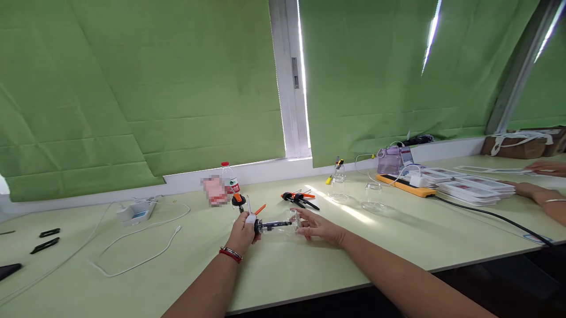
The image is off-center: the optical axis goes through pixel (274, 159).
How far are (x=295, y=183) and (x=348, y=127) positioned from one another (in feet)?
1.674

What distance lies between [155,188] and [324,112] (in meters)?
1.047

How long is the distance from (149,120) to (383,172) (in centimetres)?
122.5

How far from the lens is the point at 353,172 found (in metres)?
0.839

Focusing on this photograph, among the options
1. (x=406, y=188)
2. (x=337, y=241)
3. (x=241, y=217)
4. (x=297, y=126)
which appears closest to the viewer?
(x=337, y=241)

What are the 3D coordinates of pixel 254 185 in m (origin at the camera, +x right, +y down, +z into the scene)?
(-0.119, 0.203, 0.823)

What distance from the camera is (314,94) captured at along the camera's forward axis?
0.696 meters

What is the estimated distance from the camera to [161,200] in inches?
28.33

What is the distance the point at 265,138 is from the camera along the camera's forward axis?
0.772 meters

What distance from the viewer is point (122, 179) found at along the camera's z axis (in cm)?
74.6

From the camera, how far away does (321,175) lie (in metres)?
0.886

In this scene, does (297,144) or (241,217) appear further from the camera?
(297,144)

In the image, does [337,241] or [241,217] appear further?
[241,217]

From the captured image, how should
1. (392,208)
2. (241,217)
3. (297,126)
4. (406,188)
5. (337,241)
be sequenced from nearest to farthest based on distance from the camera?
(337,241) → (241,217) → (392,208) → (406,188) → (297,126)

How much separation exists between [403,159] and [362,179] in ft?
1.241

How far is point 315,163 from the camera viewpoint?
82.8cm

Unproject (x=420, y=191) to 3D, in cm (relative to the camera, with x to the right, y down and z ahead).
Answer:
(56.1, 16.4, 54.4)

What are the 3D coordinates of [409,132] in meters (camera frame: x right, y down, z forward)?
(0.896, -0.237, 0.937)

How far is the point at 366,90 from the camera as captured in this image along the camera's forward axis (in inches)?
28.66

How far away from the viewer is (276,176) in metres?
0.817

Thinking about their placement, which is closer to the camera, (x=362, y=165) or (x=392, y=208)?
(x=392, y=208)

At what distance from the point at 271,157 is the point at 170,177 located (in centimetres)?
56.7

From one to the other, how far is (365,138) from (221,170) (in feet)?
2.818
